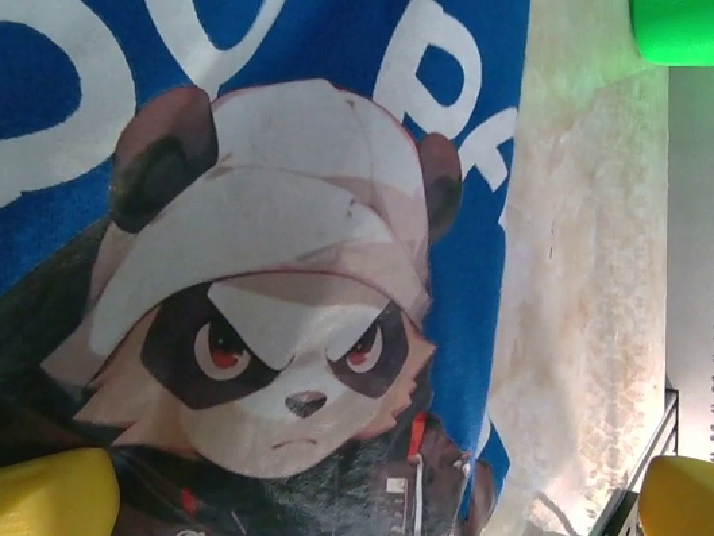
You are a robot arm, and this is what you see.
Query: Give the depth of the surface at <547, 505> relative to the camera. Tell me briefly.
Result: The surface at <547, 505> appears at a camera distance of 0.29 m.
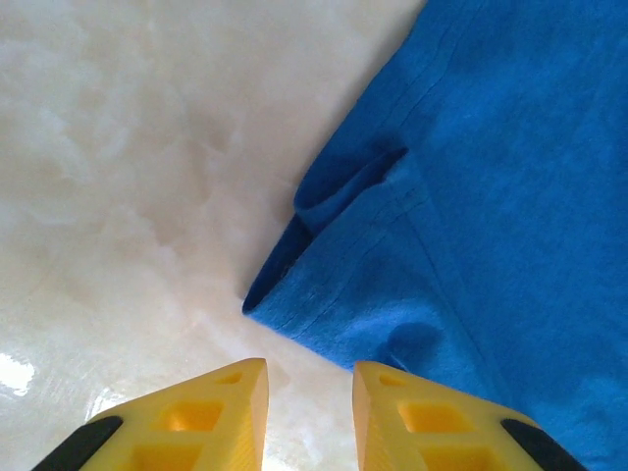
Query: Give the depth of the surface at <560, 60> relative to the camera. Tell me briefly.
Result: The surface at <560, 60> appears at a camera distance of 0.15 m.
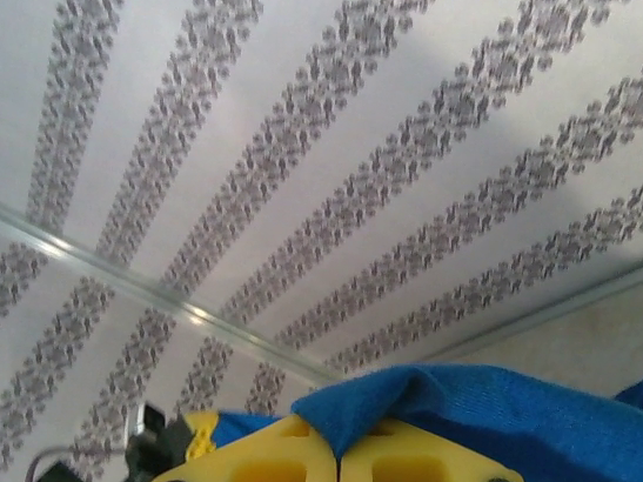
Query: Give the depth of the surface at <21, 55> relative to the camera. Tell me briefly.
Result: The surface at <21, 55> appears at a camera distance of 0.62 m.
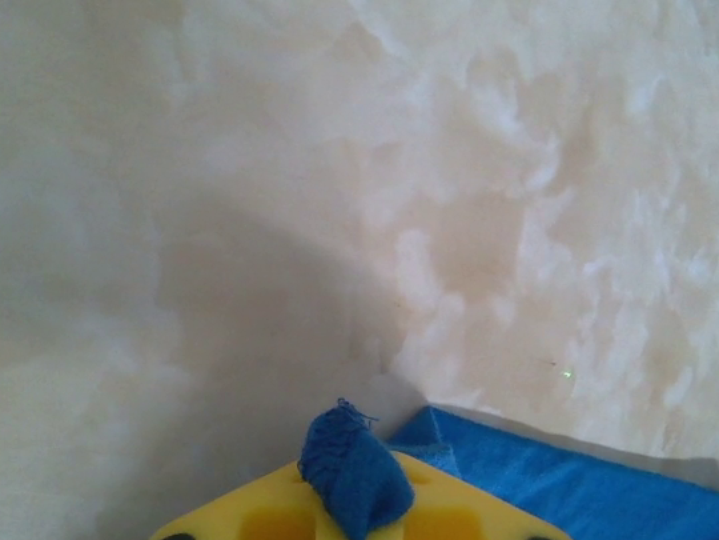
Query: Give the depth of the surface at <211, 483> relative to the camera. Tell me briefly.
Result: The surface at <211, 483> appears at a camera distance of 0.12 m.
